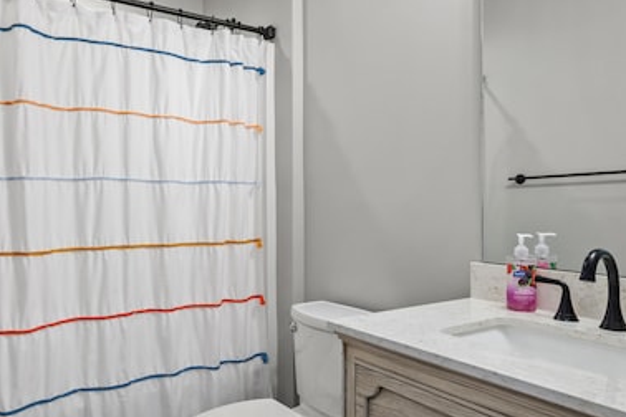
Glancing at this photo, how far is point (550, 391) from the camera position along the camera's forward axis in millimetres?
754

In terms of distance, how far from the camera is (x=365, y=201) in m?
1.87

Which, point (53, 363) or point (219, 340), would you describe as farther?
point (219, 340)

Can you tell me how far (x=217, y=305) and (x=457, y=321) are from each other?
108 cm

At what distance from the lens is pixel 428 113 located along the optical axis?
1659 mm

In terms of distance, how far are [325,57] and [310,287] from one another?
0.99 metres

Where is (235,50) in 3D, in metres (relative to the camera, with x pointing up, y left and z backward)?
(0.70, 0.35, -2.07)

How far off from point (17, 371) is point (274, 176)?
1.29 meters

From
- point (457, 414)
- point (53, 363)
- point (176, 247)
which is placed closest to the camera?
point (457, 414)

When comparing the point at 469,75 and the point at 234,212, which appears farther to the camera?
the point at 234,212

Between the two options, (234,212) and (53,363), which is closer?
(53,363)

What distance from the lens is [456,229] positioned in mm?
1584

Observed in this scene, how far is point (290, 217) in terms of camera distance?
2.12 metres

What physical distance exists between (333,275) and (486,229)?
2.25 ft

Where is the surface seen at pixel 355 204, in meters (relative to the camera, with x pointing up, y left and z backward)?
(0.01, -0.15, -1.91)

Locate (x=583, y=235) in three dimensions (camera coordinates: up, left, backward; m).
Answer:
(-0.07, -0.66, -1.32)

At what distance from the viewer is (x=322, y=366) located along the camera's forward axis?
164 cm

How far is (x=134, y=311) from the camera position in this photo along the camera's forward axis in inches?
68.1

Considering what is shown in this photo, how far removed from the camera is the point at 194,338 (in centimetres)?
190

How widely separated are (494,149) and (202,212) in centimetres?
110

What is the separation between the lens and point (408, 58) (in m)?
1.72

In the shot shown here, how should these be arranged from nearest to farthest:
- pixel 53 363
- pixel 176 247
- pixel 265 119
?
pixel 53 363, pixel 176 247, pixel 265 119

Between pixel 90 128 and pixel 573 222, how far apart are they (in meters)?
1.54
